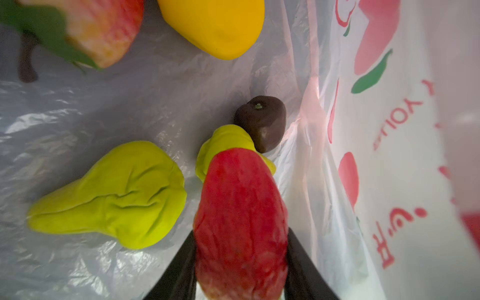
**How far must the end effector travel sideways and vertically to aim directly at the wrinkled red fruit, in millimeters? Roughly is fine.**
About 1 mm to the right and 32 mm up.

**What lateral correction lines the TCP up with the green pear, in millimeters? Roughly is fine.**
Roughly 70 mm to the left.

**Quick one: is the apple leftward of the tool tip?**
yes

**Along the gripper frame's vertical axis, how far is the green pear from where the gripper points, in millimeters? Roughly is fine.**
Roughly 22 mm up.

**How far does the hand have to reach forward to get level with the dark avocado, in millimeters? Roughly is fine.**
Close to 97 mm.

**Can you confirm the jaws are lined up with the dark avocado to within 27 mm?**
no

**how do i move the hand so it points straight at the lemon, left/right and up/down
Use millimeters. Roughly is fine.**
The offset is 14 mm to the left and 104 mm up.

